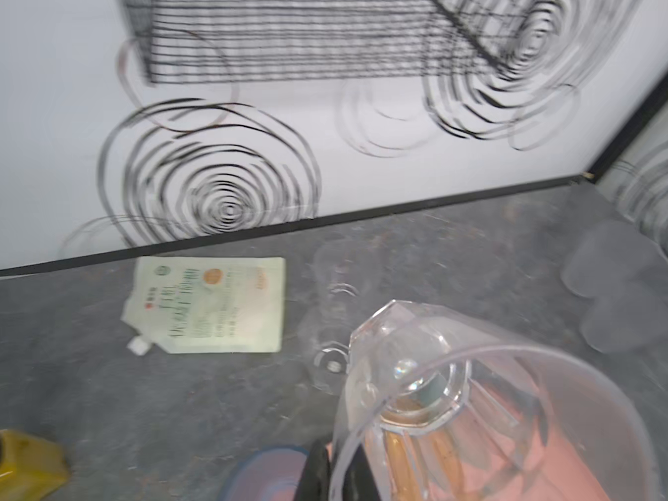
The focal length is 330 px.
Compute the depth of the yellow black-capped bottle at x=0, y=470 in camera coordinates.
26.7 centimeters.
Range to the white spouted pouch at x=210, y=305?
45.2 centimeters.
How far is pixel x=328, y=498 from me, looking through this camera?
7.0 centimeters.
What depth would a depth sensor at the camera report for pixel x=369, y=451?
13.3 centimeters.
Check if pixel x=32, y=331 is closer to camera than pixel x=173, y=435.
No.
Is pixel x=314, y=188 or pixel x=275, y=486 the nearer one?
Pixel x=275, y=486.
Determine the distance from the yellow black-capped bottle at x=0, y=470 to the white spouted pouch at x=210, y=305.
23.3 centimeters.
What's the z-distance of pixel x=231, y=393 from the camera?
39.9 centimeters.
